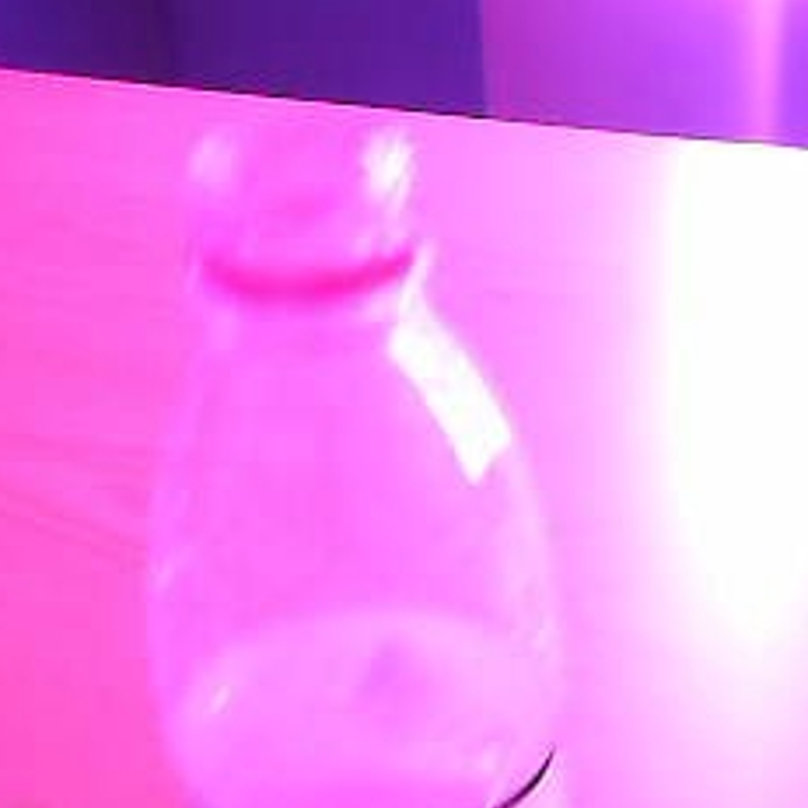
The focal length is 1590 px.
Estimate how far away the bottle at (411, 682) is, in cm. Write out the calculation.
True span ≈ 6.0 cm
Edge pixels: (166, 713), (559, 664)
Span in pixels = sqrt((559 - 166)^2 + (713 - 664)^2) = 396 px
Depth = focal length * true span / span in pixels = 1590 * 6.0 / 396 = 24.1 cm
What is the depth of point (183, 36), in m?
2.382
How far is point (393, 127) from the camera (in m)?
0.939
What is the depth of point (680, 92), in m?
1.511
